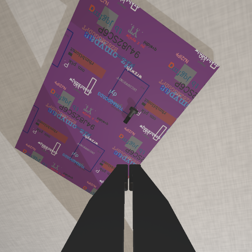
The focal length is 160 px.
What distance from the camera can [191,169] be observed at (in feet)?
0.771

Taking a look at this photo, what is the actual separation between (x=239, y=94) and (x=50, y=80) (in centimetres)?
23.9

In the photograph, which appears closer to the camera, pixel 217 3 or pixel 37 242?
pixel 217 3

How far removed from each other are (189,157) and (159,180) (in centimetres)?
6.0

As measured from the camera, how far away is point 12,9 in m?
0.196

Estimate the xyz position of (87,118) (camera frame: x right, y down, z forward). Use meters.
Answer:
(-0.052, -0.009, 0.213)

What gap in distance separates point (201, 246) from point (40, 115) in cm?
34.6

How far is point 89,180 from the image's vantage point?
243 millimetres

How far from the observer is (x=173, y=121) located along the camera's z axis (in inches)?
7.89

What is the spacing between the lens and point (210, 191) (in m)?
0.242

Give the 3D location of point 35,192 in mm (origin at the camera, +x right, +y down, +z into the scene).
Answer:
(-163, 120, 283)

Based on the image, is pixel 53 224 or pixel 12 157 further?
pixel 53 224

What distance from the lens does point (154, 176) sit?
246mm

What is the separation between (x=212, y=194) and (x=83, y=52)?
274 millimetres

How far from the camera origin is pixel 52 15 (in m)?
0.193

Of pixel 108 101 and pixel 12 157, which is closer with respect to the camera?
pixel 108 101

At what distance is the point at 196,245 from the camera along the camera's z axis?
0.278 m
